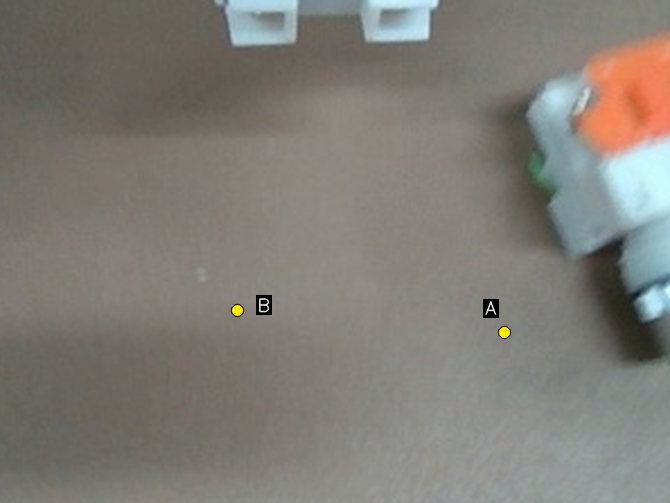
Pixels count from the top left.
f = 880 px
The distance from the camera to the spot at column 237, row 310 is 183 mm.
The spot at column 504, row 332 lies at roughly 190 mm from the camera.
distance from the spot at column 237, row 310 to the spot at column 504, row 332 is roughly 57 mm
